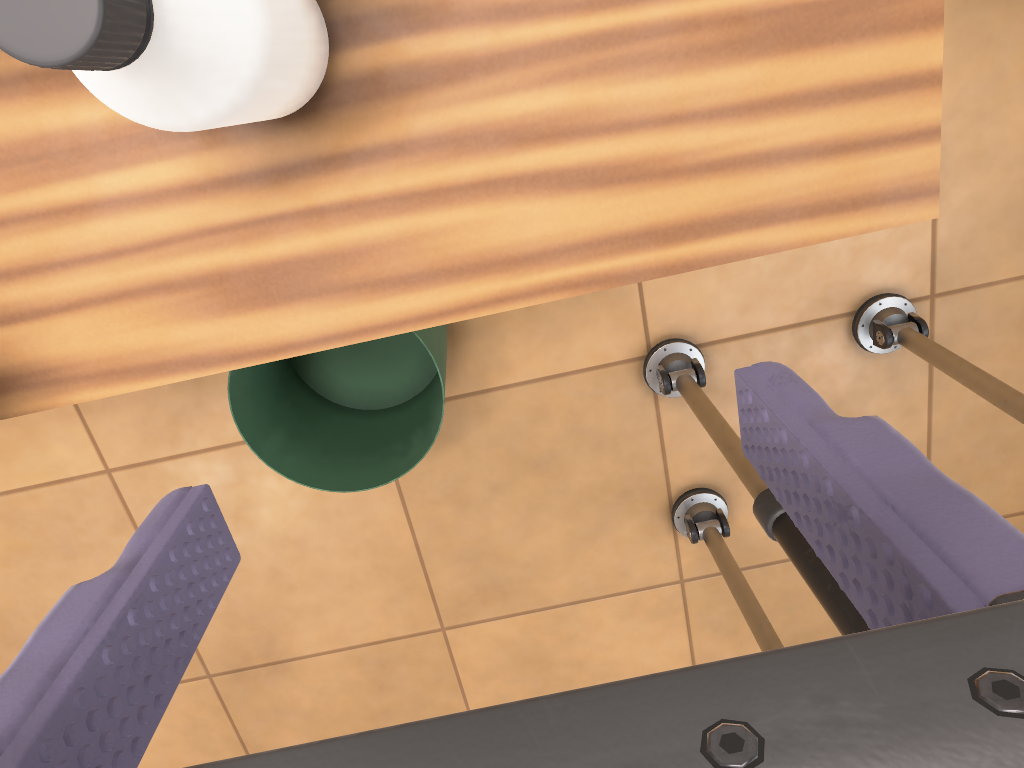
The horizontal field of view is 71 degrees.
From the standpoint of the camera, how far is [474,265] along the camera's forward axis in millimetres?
309

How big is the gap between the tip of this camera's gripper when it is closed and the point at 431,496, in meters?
1.086

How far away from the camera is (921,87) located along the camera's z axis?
290 mm

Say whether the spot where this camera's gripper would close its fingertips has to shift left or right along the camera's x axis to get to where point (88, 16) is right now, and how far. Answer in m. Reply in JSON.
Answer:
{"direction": "left", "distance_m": 0.073}

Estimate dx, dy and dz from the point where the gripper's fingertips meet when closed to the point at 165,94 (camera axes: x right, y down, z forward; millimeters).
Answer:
(-80, -90, 28)

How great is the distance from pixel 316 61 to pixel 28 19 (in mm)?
128

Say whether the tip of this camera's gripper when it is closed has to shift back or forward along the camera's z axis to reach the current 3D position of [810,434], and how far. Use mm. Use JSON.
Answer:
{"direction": "back", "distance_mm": 35}

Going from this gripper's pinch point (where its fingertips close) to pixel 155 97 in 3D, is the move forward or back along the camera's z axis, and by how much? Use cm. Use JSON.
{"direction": "forward", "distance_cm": 2.8}

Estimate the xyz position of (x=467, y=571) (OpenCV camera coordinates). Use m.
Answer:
(-0.080, 0.335, 1.278)

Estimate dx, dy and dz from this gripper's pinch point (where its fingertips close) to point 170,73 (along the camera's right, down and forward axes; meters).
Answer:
(-0.076, -0.093, 0.022)

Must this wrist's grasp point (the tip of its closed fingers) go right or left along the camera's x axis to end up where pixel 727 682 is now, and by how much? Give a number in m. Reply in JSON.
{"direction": "right", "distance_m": 0.025}

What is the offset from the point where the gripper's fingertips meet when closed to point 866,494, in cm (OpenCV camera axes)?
(5.6, -0.2, -5.2)

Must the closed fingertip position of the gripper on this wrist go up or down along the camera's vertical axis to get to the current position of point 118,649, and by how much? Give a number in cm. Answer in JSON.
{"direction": "down", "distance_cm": 2.3}

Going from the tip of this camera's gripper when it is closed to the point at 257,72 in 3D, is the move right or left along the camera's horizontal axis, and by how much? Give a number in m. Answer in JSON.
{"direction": "left", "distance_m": 0.061}

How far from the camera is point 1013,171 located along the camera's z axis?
3.455ft

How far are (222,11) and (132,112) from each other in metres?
0.037

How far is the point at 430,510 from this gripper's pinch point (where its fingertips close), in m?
1.101

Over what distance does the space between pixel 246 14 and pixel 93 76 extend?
1.59 inches

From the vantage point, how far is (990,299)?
3.702ft

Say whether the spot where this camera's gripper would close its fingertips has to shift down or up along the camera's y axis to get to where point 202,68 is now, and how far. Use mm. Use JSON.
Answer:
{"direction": "up", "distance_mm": 96}
